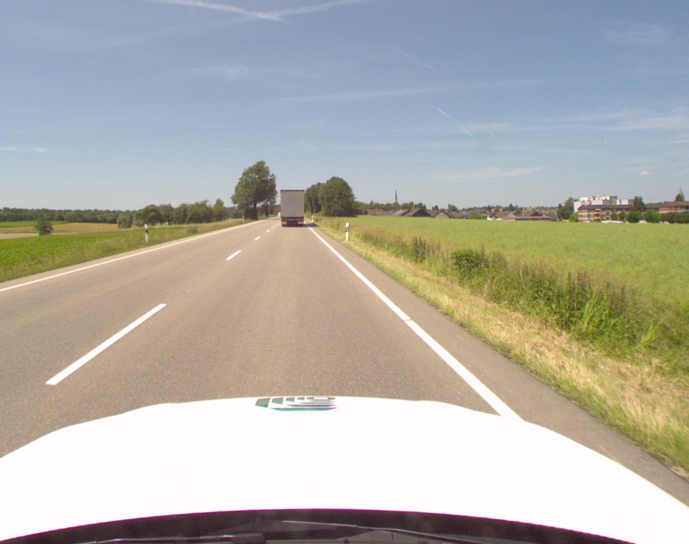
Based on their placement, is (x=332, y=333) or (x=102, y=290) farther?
(x=102, y=290)

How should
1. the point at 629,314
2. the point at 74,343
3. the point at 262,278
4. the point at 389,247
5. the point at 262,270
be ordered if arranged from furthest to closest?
the point at 389,247 → the point at 262,270 → the point at 262,278 → the point at 629,314 → the point at 74,343

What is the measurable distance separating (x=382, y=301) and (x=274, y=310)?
1.92 meters

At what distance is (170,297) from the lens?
8866 millimetres

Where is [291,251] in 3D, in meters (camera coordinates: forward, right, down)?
(19.60, -2.18, -0.85)

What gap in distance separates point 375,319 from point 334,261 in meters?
8.48

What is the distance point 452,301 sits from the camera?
846 centimetres

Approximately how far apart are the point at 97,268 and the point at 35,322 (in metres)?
7.28

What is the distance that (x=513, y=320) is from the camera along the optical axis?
7.97 metres

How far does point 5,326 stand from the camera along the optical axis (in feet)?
21.3

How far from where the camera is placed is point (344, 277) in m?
11.7

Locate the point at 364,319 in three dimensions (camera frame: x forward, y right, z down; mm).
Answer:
(7177, 230, 647)

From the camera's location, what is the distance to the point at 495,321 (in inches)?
283

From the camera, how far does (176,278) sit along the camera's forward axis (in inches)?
453

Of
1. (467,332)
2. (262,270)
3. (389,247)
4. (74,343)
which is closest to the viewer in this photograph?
(74,343)

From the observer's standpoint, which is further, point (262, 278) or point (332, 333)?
point (262, 278)

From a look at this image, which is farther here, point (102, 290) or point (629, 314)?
point (102, 290)

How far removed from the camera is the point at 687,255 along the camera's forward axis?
650 inches

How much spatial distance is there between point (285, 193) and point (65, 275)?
39.9m

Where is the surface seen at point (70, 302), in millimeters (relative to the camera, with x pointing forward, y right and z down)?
(8366, -4880, 548)

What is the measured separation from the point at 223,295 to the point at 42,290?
401 centimetres

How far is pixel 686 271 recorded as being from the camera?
12.1m

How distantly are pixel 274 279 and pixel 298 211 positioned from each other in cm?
4065
